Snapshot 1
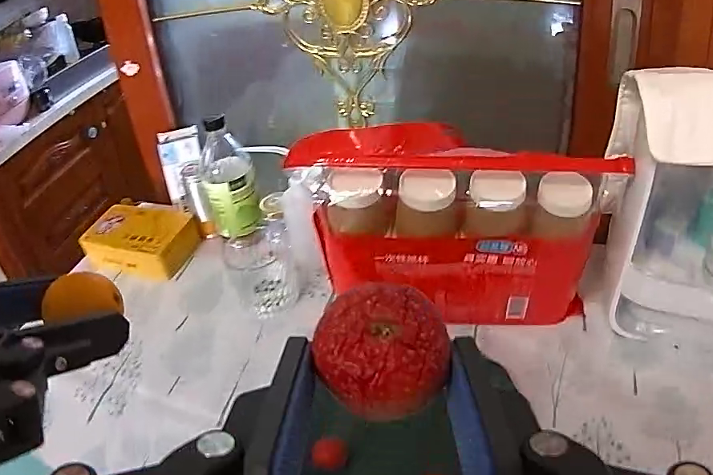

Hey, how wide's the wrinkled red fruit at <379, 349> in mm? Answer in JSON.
{"answer_mm": 33}
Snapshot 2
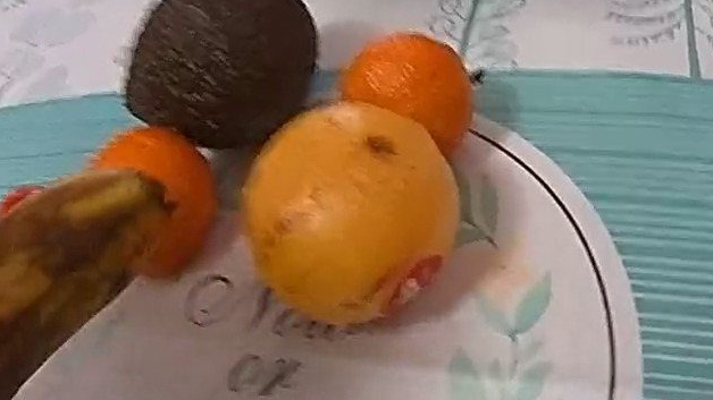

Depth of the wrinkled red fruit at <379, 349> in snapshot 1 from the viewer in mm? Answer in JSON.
{"answer_mm": 106}
